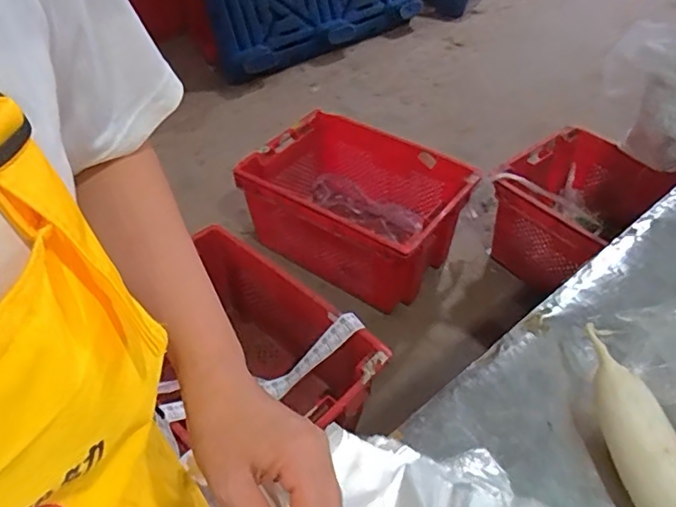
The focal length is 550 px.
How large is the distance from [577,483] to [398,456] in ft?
0.597

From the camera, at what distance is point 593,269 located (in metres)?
0.722

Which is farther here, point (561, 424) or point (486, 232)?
point (486, 232)

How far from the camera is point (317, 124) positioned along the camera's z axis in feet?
6.645

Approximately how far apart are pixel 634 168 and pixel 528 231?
43.3 cm

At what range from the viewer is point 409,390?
1.691 m

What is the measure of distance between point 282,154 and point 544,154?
2.932 feet

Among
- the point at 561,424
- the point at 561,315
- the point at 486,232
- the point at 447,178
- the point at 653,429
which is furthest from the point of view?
the point at 486,232

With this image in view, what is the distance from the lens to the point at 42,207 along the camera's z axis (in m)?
0.203

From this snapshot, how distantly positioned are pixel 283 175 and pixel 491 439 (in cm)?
151.7

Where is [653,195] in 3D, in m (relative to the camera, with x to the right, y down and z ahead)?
(0.980, -0.181, 1.697)

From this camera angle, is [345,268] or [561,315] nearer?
[561,315]

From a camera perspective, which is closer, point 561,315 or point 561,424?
point 561,424

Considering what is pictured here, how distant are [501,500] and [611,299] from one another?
0.333m

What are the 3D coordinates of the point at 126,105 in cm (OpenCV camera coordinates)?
(-14.1, -9.9, 36.6)

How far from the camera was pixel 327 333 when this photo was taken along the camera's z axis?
1306 millimetres

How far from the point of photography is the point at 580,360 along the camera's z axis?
0.615 meters

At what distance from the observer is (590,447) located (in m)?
0.539

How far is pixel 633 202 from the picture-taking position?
70.20 inches

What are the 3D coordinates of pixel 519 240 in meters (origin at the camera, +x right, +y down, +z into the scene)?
(0.582, -0.042, 1.755)

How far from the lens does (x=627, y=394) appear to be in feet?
1.698

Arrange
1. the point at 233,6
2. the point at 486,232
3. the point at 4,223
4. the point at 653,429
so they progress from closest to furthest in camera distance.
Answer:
the point at 4,223 → the point at 653,429 → the point at 486,232 → the point at 233,6

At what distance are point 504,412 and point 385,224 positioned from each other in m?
1.438
